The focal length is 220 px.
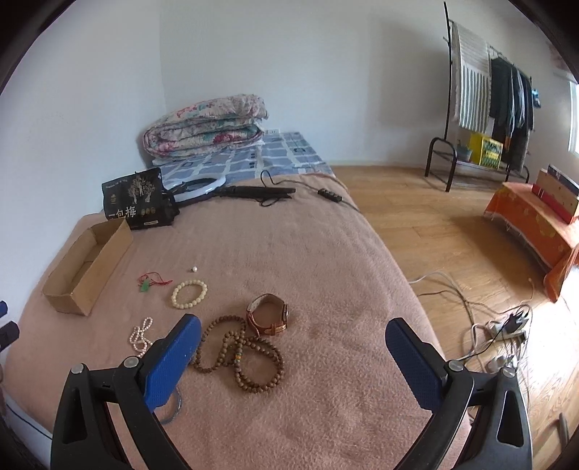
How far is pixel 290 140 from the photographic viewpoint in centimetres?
125.6

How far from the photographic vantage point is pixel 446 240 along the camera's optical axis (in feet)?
2.992

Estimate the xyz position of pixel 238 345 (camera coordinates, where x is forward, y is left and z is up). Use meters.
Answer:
(0.247, 0.064, -0.114)

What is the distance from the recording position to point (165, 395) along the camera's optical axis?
0.213 feet

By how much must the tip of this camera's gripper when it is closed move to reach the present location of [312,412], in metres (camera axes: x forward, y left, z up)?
(0.064, -0.022, -0.136)

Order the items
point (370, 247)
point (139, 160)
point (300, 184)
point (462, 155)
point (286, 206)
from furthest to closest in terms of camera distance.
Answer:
point (462, 155) > point (139, 160) > point (300, 184) > point (286, 206) > point (370, 247)

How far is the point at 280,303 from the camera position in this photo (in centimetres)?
29.9

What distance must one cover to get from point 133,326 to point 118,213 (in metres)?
0.380

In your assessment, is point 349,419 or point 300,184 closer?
point 349,419

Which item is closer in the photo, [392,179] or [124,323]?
[124,323]

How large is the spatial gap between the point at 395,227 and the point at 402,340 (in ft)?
3.474

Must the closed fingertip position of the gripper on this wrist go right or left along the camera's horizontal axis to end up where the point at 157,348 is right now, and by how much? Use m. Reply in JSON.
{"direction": "left", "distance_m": 0.056}

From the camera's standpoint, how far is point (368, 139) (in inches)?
62.98

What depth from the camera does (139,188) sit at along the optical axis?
46.0 centimetres

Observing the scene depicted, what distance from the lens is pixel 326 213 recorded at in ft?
1.642

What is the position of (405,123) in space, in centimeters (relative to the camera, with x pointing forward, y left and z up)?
(150.2, -98.5, 110.7)

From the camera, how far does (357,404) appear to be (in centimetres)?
19.5

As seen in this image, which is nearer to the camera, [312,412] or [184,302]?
[312,412]

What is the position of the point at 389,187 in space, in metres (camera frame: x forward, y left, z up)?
(1.401, -0.688, 0.449)

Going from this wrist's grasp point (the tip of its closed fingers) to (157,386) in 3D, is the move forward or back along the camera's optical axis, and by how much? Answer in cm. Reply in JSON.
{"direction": "back", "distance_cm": 6.8}

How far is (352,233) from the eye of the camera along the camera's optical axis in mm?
435

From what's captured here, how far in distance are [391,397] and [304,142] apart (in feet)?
4.153

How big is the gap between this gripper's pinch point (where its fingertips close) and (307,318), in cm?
17.3

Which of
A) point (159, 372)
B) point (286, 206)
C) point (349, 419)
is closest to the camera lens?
point (159, 372)

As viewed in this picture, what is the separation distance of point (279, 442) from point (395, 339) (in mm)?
182

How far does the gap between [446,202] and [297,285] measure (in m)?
1.419

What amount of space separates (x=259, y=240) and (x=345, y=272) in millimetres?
176
